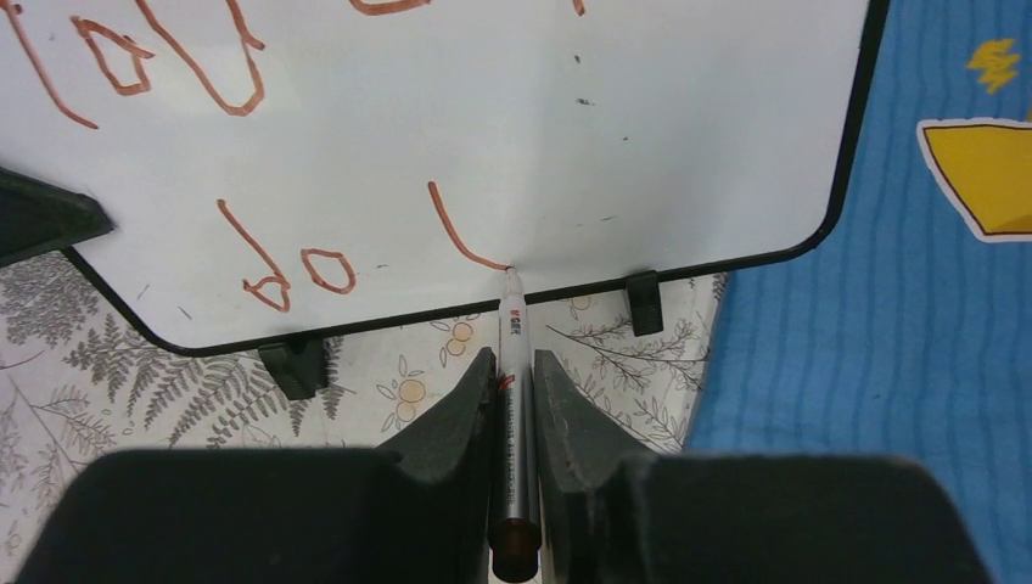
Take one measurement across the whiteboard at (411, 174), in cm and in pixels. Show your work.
True size ≈ 28.7 cm
Endpoints: (26, 174), (833, 174)
Size in pixels = 833 − 26 = 807 px
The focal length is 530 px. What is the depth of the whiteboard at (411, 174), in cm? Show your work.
Depth = focal length × true size / size in pixels = 530 × 28.7 / 807 = 18.8 cm
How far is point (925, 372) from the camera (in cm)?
21.0
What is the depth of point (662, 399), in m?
0.234
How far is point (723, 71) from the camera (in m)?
0.165
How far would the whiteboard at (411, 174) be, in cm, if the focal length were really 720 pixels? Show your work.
Depth = focal length × true size / size in pixels = 720 × 28.7 / 807 = 25.6 cm
